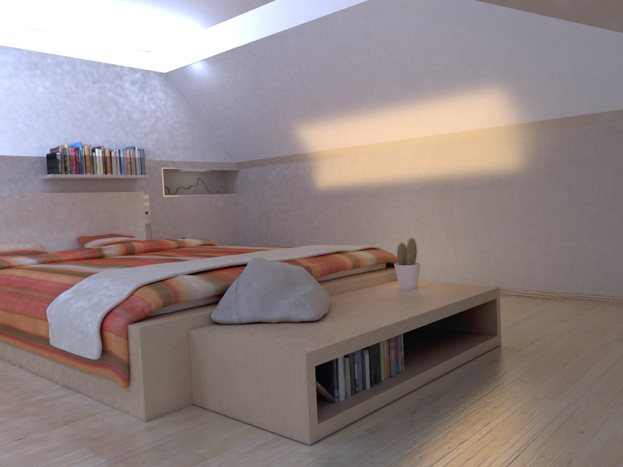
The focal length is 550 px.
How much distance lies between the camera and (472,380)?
233 centimetres

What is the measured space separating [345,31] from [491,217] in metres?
1.84

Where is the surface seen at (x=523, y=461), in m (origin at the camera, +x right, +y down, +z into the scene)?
(0.62, 0.67, 1.61)

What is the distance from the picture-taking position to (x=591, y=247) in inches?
151

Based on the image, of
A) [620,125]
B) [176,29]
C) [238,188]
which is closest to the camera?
[620,125]

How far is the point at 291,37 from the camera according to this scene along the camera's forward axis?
4459 millimetres

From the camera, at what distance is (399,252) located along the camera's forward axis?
9.79 feet

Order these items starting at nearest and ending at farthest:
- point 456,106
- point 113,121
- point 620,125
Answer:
point 620,125
point 456,106
point 113,121

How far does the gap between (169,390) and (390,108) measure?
3.15 meters

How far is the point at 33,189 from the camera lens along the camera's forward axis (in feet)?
15.3

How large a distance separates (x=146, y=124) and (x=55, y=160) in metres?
1.08

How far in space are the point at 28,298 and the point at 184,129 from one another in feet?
11.0

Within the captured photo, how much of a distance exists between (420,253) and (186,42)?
289 cm

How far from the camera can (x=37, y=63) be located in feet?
15.4

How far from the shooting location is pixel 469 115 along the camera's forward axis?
4207 mm

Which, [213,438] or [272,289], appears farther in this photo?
[272,289]

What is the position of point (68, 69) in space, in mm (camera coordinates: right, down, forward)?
(-2158, -1460, 4874)

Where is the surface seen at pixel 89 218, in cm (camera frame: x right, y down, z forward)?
(-198, -14, 491)

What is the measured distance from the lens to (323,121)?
504 centimetres

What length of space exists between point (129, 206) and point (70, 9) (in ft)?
5.81

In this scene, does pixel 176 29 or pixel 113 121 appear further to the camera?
pixel 113 121

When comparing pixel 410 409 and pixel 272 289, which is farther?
pixel 272 289

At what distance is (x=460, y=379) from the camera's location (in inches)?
93.0
